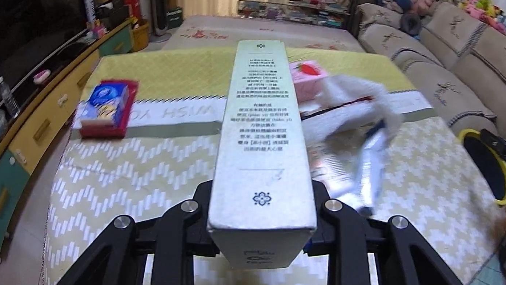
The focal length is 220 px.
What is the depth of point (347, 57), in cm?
40.4
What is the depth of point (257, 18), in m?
2.34
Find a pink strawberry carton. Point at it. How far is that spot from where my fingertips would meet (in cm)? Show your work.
Where the fingertips would meet: at (257, 168), depth ≈ 13.1 cm
Pink strawberry carton: at (309, 74), depth ≈ 30.4 cm
Forward = object depth − fingertip depth = 30.4 − 13.1 = 17.3 cm
Right of the fingertips ≈ 7.2 cm
Down from the fingertips ≈ -8.5 cm
Total distance = √(forward² + right² + down²) = √(17.3² + 7.2² + (-8.5)²) = 20.6 cm
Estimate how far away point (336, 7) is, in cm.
232.0
